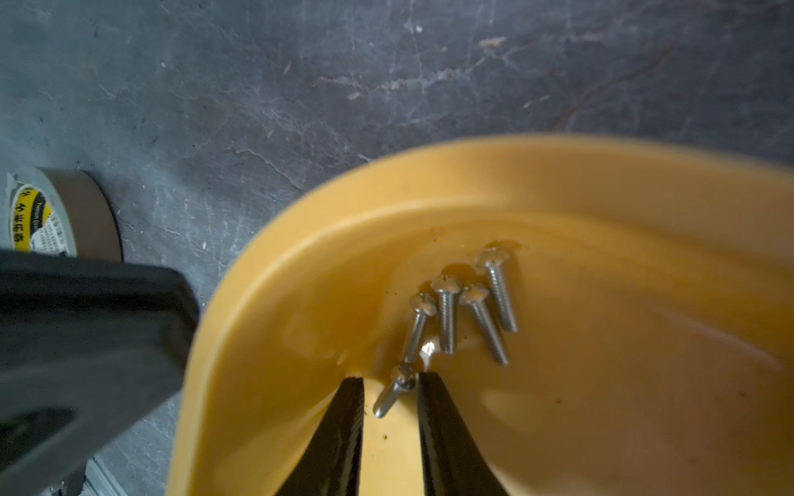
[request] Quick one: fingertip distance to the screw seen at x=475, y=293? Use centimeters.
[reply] It measures 4.5cm.
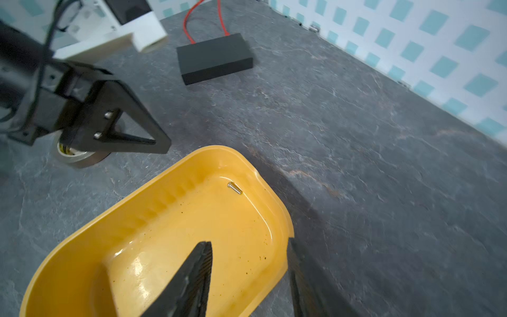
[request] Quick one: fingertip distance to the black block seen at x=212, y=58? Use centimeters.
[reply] It measures 39.8cm.
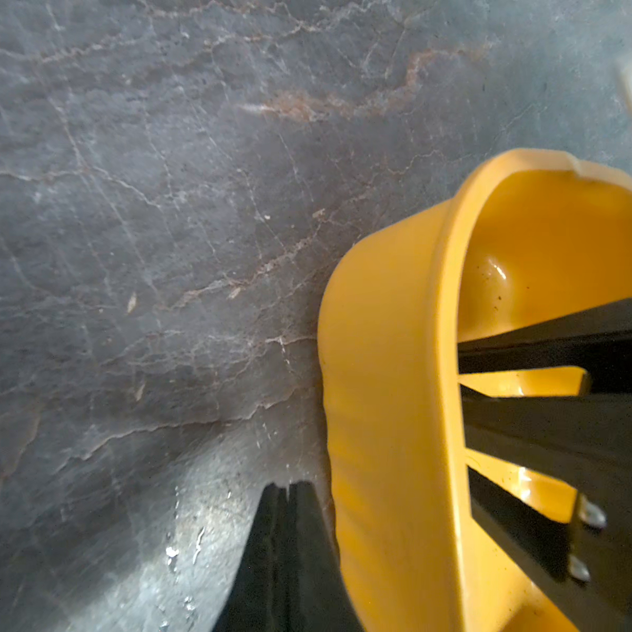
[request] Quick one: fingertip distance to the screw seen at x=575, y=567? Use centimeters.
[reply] It measures 8.9cm.
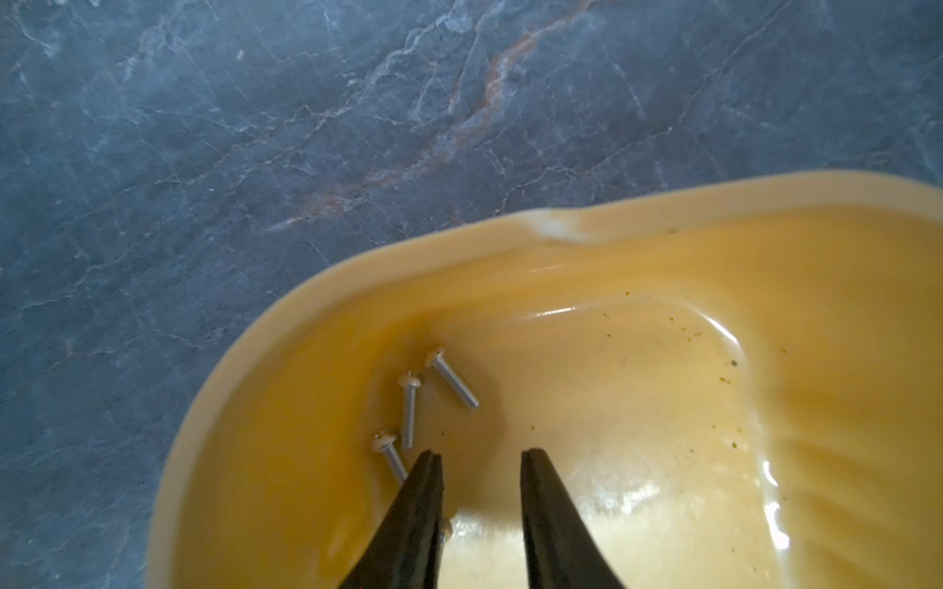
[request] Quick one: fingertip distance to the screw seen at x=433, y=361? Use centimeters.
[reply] It measures 3.4cm.
